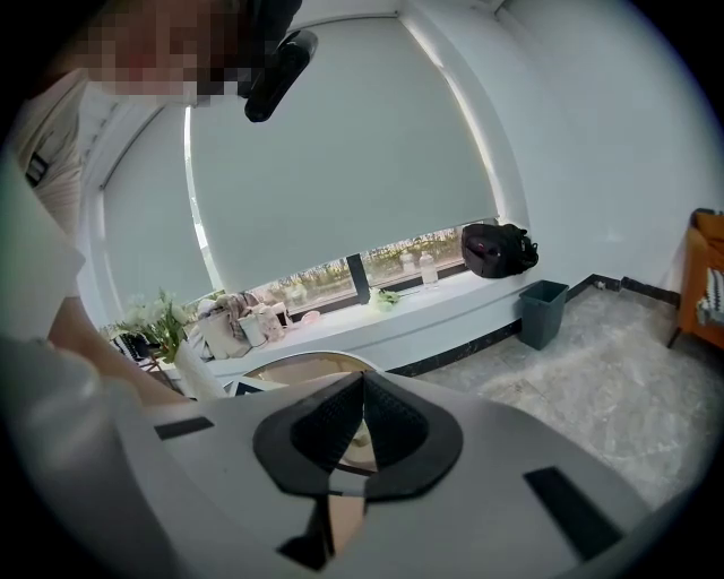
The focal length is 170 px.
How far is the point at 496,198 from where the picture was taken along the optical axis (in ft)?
2.742

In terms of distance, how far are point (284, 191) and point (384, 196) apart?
525 mm

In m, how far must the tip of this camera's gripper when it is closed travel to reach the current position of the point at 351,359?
0.355

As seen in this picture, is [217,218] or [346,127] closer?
[346,127]

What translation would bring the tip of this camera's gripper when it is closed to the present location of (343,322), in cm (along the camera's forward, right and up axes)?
(72.6, -10.3, -12.9)

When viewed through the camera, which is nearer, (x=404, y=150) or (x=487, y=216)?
(x=404, y=150)

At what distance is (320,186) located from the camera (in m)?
0.795

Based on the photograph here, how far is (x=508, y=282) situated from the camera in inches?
29.32

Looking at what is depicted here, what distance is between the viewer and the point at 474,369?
75.7cm

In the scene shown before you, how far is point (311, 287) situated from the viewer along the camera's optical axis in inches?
47.20

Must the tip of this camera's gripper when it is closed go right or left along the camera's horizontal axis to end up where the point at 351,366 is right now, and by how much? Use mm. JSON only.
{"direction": "left", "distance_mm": 31}

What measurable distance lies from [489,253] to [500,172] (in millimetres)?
542

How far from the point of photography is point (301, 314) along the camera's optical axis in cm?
102.3

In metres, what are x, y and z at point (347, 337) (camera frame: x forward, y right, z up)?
(0.751, -0.080, -0.232)

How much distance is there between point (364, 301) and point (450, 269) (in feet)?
1.899

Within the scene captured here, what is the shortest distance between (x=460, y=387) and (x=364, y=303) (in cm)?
67.1

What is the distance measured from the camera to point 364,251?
89.4 centimetres

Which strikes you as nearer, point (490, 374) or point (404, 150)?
point (490, 374)

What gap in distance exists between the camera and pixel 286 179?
777 millimetres

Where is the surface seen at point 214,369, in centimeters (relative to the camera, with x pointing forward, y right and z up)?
(75.5, -88.7, -48.8)

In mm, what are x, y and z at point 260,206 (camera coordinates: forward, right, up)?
(803, -572, 436)

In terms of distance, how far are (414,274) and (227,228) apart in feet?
3.862

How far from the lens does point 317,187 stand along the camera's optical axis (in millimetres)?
796

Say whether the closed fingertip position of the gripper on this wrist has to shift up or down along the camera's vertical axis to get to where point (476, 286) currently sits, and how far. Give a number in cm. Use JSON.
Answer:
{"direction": "up", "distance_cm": 5.0}

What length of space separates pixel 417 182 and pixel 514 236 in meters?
0.542
